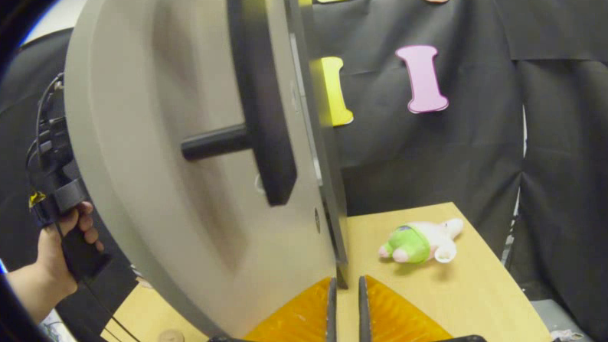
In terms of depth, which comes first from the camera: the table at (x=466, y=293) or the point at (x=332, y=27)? The nearer one is the table at (x=466, y=293).
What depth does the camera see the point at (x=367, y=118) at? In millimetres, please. Depth: 882 mm.
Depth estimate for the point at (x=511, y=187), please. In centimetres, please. Looks like 88.4 cm.
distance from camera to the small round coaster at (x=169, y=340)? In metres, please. I'd estimate 0.444 m.
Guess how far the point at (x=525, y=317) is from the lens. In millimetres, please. Close to 273 mm.
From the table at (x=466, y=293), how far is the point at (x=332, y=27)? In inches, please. Estimated: 41.6 in.
